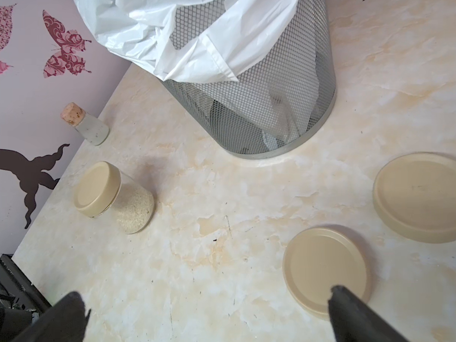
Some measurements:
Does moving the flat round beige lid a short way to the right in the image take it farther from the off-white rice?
Yes

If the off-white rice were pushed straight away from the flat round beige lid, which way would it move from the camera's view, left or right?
Left

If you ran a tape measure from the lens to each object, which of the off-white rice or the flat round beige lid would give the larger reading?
The off-white rice

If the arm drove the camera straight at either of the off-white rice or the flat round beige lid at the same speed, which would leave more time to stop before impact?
The off-white rice

